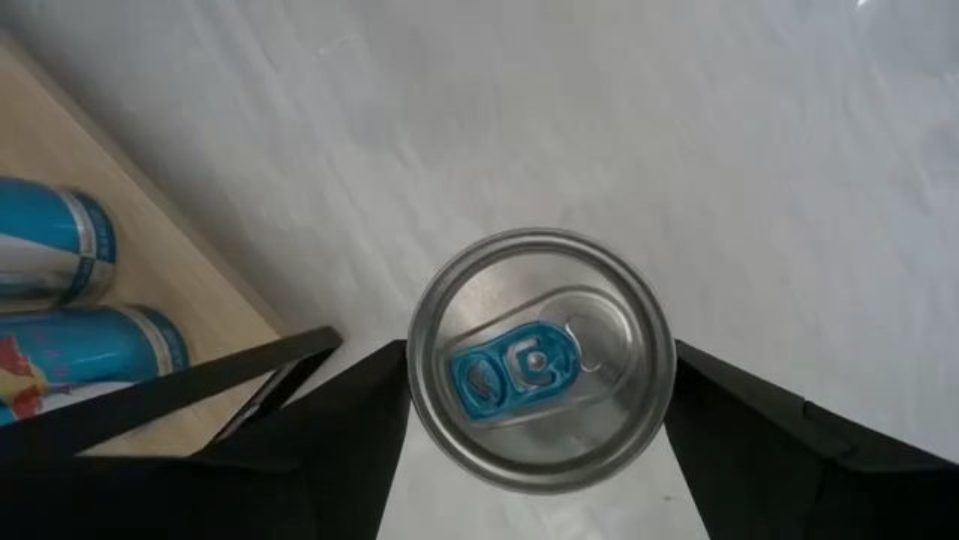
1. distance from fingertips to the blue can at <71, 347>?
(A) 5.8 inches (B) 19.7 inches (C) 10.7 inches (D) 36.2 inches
A
